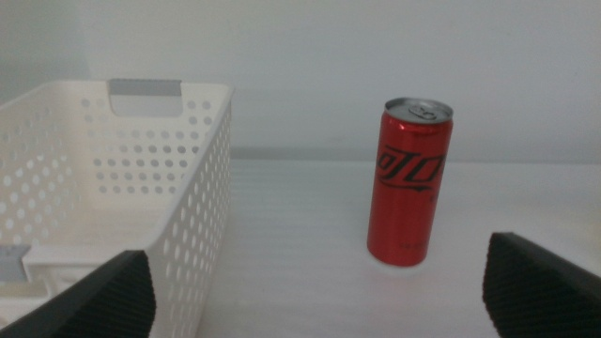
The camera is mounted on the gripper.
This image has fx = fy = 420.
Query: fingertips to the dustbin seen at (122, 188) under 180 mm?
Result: No
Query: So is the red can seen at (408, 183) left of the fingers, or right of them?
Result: From what I can see, right.
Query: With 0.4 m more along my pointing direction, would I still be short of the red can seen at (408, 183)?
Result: No
